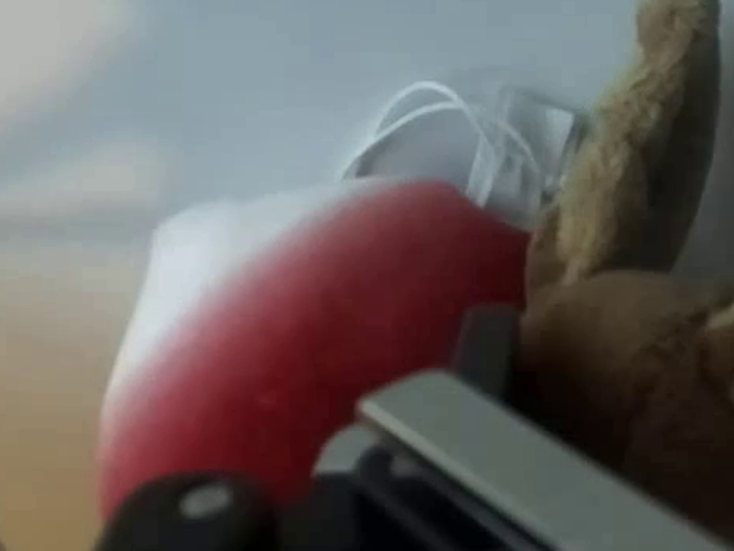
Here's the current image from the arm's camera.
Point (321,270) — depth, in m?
Approximately 0.180 m

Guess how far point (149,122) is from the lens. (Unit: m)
Approximately 0.223 m

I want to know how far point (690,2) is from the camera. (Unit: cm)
Approximately 17.4 cm

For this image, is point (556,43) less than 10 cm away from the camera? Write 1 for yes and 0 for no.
0

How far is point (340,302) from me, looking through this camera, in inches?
Approximately 7.0 in

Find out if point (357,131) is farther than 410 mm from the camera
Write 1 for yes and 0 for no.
0

